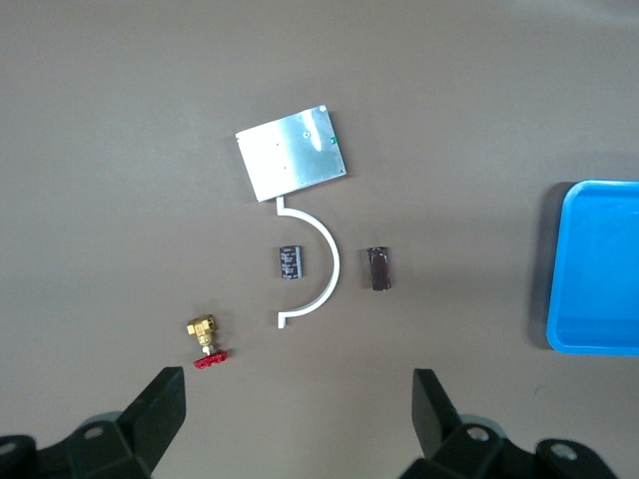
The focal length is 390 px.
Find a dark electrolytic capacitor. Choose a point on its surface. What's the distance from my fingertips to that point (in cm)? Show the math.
Where the fingertips would meet: at (298, 390), depth ≈ 16.4 cm
Dark electrolytic capacitor: at (377, 254), depth ≈ 56.2 cm
Forward = object depth - fingertip depth = 56.2 - 16.4 = 39.8 cm
Right of the fingertips ≈ 9.0 cm
Down from the fingertips ≈ -4.6 cm
Straight-line distance = sqrt(forward^2 + right^2 + down^2) = sqrt(39.8^2 + 9.0^2 + (-4.6)^2) = 41.1 cm
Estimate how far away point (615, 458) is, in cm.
64.4
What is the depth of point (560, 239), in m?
0.558
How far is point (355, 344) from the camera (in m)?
0.614
